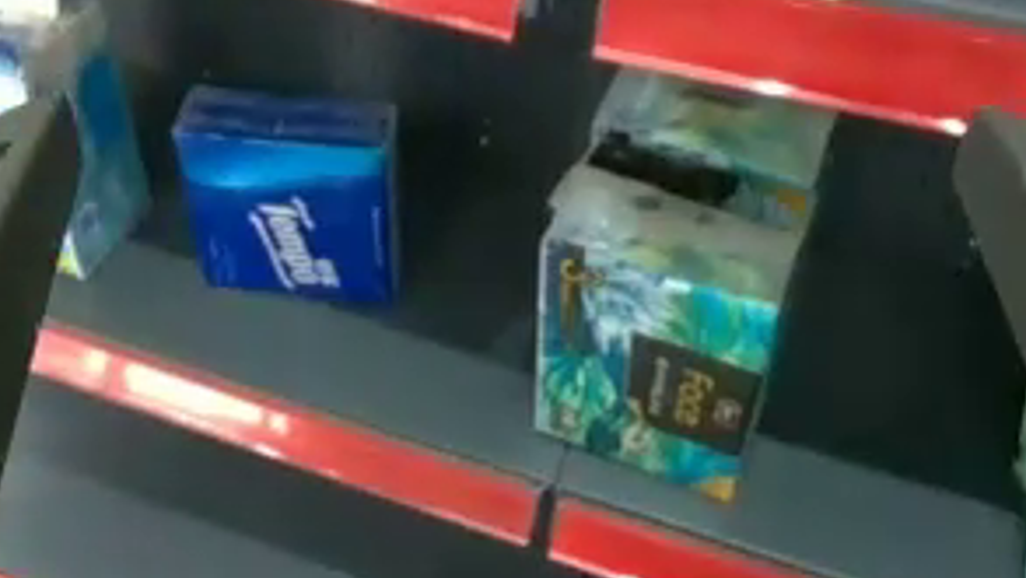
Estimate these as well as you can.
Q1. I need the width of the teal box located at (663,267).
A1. About 5.2 in

